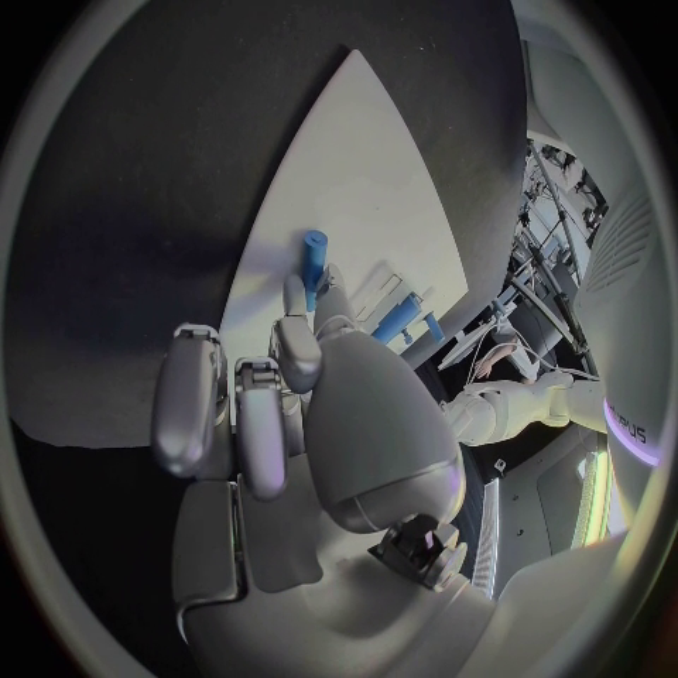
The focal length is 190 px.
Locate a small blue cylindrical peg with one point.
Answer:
(311, 259)

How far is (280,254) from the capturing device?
0.366 ft

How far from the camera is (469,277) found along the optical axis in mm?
293

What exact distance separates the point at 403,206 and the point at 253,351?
0.161 meters

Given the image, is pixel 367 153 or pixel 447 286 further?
pixel 447 286

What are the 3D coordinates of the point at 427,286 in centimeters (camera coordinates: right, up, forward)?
(12.5, 5.6, 23.1)

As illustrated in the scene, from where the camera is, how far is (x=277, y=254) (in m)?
0.110

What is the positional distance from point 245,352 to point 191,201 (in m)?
0.117

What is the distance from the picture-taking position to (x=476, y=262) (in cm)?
26.1

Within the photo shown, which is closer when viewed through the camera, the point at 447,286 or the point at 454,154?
the point at 454,154

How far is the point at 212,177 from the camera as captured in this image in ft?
0.216

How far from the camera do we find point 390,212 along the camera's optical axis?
122 mm

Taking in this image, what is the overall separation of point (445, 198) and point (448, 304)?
234 mm

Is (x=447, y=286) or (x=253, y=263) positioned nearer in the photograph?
(x=253, y=263)

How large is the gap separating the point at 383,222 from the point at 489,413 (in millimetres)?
382

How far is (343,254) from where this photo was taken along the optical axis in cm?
13.5

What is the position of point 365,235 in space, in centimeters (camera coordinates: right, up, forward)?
(2.3, 6.0, 12.8)

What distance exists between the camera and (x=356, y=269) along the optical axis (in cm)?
15.2
